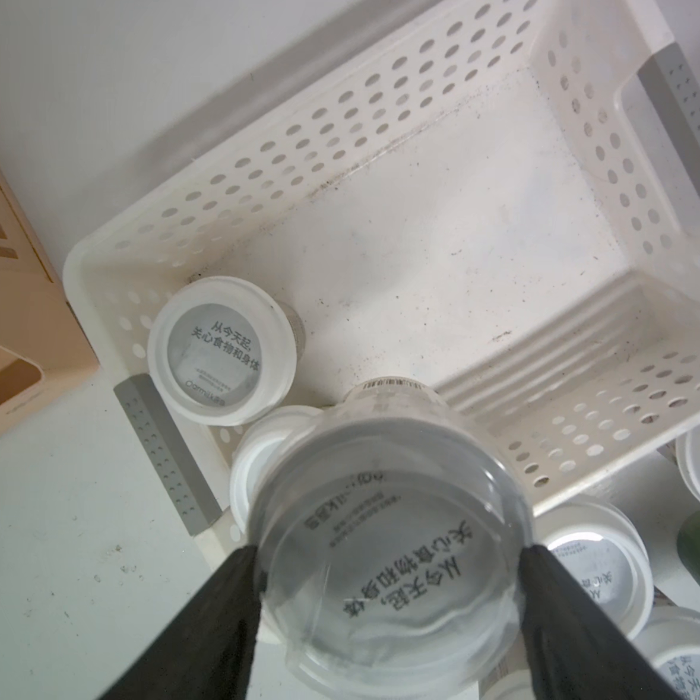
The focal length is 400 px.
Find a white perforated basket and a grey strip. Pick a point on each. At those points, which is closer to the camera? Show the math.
White perforated basket: at (465, 203), depth ≈ 25.8 cm
Grey strip: at (136, 394), depth ≈ 19.3 cm
Depths: 19.3 < 25.8
Answer: grey strip
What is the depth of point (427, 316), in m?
0.263
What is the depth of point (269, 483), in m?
0.095
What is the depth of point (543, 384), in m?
0.262
